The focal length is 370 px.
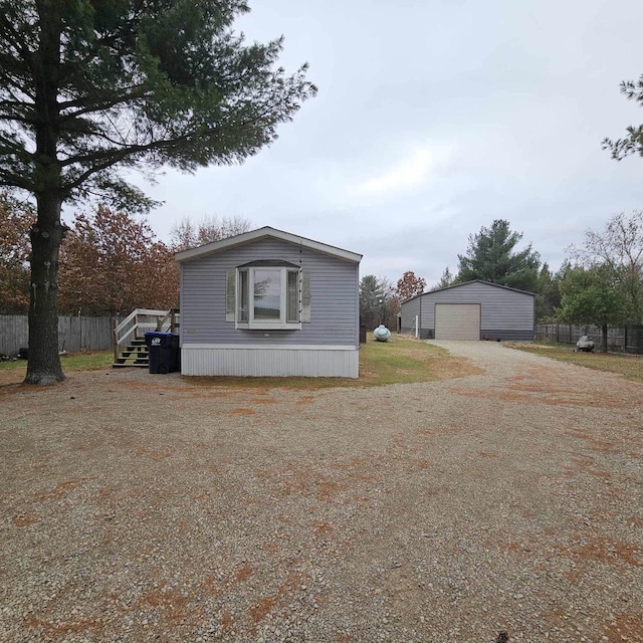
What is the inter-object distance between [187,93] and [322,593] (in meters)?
7.47

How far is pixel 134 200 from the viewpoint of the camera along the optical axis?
30.6 feet

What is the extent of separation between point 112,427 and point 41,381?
15.0 feet

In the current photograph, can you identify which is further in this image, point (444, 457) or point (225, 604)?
point (444, 457)

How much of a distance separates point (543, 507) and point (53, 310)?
30.6 ft

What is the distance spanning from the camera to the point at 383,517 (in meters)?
2.54

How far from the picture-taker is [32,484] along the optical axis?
304 centimetres

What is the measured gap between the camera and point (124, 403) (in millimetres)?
6137

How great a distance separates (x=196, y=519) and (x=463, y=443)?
2.97 meters

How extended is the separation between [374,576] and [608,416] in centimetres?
538

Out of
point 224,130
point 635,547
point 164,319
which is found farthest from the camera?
point 164,319

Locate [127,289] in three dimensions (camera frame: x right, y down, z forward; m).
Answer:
(-9.06, -1.48, 17.22)

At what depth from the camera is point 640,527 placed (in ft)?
8.05

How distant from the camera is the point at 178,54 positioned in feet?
23.6

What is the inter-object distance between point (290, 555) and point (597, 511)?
223cm

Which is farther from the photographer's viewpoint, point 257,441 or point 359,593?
point 257,441

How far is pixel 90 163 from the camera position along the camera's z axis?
8.34 metres

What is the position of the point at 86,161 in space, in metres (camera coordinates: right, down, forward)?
(-5.19, -3.54, 8.16)

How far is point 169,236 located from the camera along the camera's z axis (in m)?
27.0

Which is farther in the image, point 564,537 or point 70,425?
point 70,425

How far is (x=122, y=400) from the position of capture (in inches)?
251

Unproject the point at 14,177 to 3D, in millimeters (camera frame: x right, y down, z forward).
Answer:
(-5716, -2685, 6879)

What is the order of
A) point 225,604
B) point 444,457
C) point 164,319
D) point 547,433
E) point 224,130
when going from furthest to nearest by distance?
point 164,319 > point 224,130 > point 547,433 > point 444,457 > point 225,604
